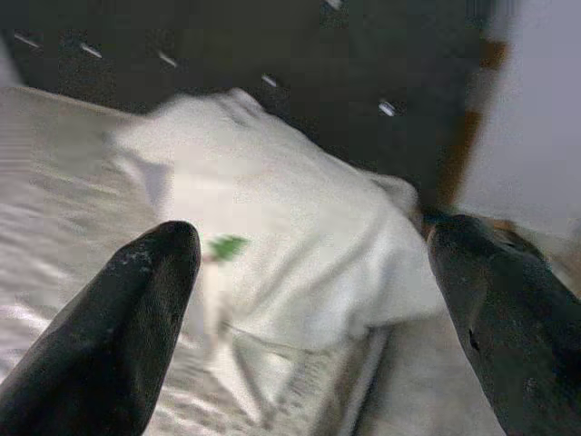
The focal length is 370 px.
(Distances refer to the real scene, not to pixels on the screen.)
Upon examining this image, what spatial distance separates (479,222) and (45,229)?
0.734 metres

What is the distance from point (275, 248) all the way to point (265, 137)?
0.721 feet

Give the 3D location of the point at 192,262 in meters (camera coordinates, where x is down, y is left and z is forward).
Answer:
(0.012, 0.027, 0.098)

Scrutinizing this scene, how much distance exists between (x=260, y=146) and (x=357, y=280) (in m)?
0.251

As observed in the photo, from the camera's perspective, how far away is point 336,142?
82.7cm

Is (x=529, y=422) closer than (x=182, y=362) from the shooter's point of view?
Yes

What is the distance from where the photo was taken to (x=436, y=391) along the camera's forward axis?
84.3 cm

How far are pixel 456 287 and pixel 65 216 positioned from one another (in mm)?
749

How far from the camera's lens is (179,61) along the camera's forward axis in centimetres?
85.1

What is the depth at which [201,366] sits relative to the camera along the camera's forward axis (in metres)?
0.458

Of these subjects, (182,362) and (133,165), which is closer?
(182,362)

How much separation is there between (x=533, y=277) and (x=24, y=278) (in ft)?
2.205

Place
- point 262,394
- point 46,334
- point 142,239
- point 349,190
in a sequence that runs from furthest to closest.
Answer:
point 349,190
point 262,394
point 142,239
point 46,334

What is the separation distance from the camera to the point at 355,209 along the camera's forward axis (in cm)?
49.2

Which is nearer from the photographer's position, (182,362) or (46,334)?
(46,334)

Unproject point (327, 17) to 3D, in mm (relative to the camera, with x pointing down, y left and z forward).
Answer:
(-374, -66, 680)

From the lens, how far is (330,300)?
1.478ft

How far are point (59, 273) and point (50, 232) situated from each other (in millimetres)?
112

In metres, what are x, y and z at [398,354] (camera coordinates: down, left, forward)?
(0.334, -0.263, 0.902)

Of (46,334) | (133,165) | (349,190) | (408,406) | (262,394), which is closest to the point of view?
(46,334)

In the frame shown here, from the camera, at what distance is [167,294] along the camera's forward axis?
0.078 metres

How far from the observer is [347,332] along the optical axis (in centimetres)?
47.0

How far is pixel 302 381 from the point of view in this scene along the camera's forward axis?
1.462ft
